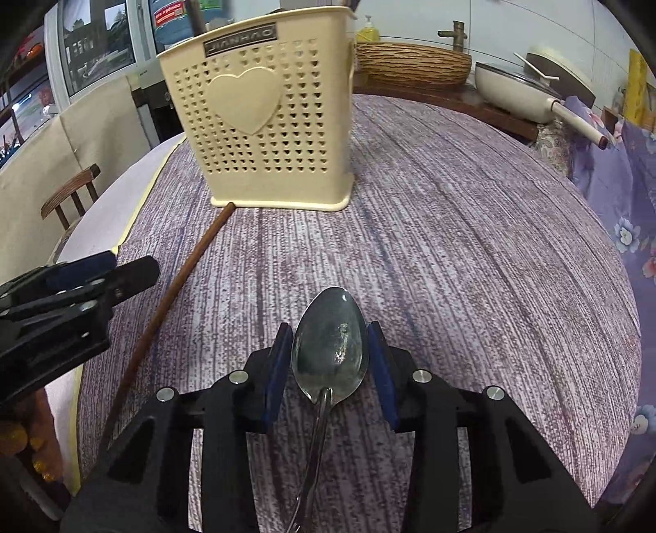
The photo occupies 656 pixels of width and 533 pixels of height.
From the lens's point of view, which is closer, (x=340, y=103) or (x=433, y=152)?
(x=340, y=103)

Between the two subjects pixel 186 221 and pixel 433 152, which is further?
pixel 433 152

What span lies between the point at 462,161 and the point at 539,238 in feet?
0.45

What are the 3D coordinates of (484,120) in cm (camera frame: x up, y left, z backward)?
(37.9, -40.9, -48.7)

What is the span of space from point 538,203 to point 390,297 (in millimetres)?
224

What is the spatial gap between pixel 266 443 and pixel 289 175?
17.7 cm

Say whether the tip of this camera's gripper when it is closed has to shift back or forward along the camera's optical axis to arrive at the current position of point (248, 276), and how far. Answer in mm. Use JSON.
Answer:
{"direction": "forward", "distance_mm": 33}

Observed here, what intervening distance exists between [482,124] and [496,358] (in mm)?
457

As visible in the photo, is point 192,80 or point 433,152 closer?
point 192,80

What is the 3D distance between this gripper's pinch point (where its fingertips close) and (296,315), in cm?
2.5

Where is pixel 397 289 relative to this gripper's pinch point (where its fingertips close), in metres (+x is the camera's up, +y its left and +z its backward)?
(0.022, -0.041, -0.020)

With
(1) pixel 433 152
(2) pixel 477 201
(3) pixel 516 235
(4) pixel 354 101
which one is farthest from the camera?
(4) pixel 354 101

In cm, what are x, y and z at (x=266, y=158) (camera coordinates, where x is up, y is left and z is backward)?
(7.9, 4.7, -17.3)

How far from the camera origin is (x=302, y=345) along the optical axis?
11.1 centimetres

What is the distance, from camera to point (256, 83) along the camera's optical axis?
124 mm

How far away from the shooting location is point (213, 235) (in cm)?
18.9

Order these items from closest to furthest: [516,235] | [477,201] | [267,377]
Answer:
[267,377]
[516,235]
[477,201]

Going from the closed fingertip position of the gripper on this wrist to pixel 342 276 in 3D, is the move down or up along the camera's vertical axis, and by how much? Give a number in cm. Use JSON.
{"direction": "up", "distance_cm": 2.9}

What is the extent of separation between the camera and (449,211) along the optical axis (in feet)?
0.64

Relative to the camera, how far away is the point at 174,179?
0.894 feet

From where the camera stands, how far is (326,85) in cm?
12.3

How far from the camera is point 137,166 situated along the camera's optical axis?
13.05 inches

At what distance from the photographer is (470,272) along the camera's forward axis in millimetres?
154

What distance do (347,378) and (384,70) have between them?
0.77 meters

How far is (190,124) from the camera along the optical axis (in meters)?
0.15

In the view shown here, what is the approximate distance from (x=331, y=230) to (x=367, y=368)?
0.352 ft

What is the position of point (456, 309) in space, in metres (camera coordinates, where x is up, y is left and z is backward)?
(-0.027, -0.077, -0.137)
